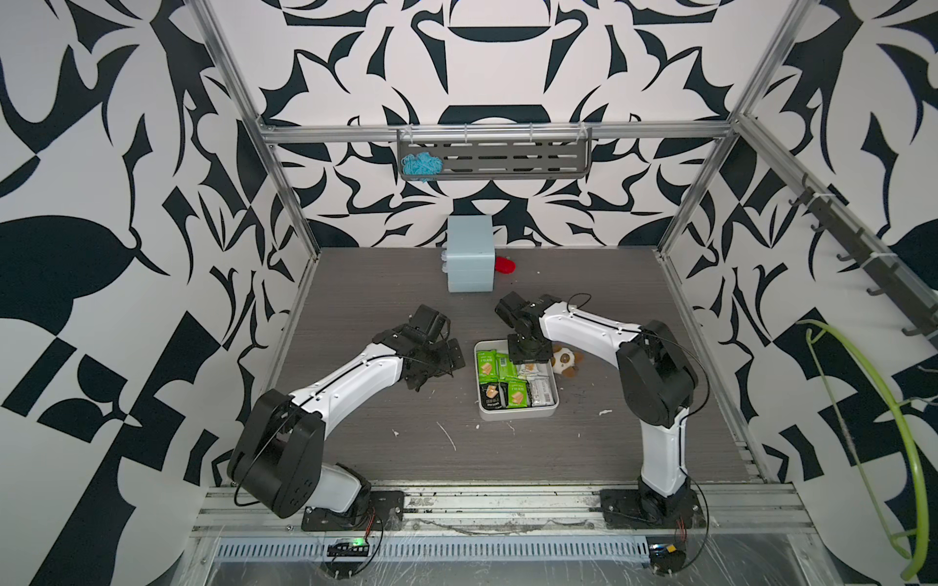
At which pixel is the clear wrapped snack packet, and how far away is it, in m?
(540, 387), 0.890 m
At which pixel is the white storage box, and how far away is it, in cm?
(480, 345), 95.1 cm
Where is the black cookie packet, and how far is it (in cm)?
(494, 396), 87.6 cm
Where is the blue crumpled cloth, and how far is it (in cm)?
(423, 163), 92.1 cm
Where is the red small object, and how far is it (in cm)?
(506, 266), 117.0 cm
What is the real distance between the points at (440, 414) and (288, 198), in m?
0.756
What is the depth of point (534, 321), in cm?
68.6
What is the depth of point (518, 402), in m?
0.861
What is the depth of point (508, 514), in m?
0.754
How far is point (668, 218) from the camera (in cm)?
117.0
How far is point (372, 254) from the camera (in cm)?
125.4
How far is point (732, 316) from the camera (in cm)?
96.1
